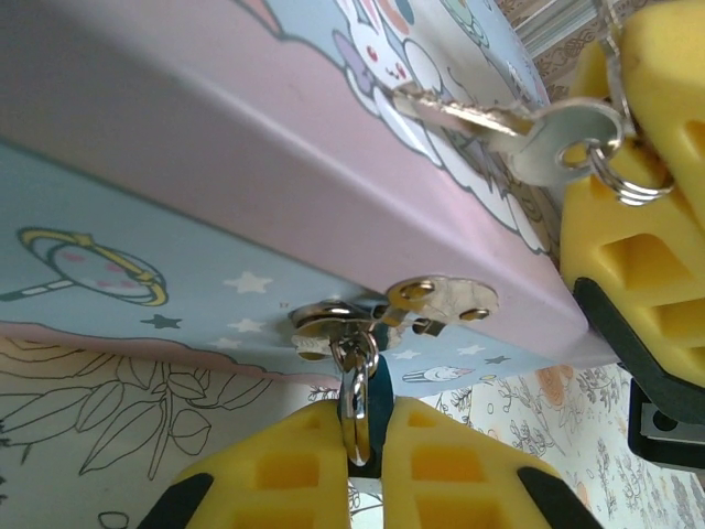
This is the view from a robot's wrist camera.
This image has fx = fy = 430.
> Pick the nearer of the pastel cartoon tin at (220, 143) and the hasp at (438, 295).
pastel cartoon tin
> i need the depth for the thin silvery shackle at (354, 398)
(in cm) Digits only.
7.3
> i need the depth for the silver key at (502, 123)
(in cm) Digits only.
5.6
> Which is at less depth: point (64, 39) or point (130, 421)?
point (64, 39)
